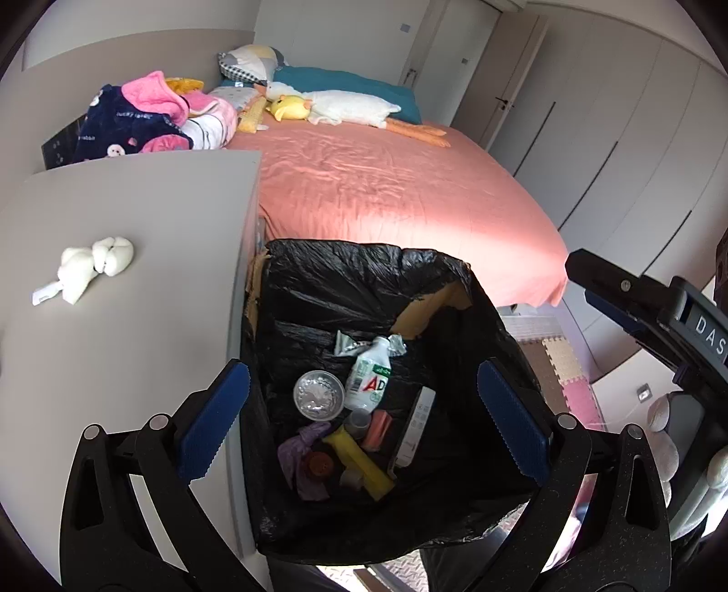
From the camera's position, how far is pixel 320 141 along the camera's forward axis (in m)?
1.08

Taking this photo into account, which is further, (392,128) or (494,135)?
(494,135)

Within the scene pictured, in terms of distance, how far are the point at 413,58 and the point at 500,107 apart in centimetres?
180.5

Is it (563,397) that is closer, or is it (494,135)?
(563,397)

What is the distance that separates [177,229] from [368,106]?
1.46 meters

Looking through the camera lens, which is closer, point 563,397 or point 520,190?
point 563,397

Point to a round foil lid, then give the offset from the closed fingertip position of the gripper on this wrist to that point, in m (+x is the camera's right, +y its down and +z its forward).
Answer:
(319, 395), offset (-0.073, 0.133, 0.291)

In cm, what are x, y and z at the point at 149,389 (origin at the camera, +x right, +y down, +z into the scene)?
(-13.1, 6.0, 12.5)

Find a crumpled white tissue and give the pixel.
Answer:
[96, 266]

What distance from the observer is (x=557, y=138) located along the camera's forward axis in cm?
166.2

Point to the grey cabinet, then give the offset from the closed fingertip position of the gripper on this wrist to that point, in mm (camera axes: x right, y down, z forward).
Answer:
(137, 218), offset (-223, -105, 70)

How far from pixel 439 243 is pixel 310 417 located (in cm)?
72.9

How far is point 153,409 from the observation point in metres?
0.12

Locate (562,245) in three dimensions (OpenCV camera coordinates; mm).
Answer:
(999, -228, 1158)

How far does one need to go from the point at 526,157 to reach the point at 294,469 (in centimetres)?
271.4

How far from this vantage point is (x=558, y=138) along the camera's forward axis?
5.436 ft

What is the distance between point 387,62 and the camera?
7.050 ft

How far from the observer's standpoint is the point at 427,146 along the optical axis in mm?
1405

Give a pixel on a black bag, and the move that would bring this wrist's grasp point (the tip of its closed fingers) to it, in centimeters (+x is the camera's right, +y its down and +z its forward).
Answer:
[346, 259], offset (-2.7, -7.9, 26.8)

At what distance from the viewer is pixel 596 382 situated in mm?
1255

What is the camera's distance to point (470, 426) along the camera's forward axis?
1.311 feet

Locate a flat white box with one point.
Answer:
(417, 424)

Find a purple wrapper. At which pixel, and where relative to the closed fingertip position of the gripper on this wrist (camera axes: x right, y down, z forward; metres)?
(300,456), offset (-0.094, 0.209, 0.223)
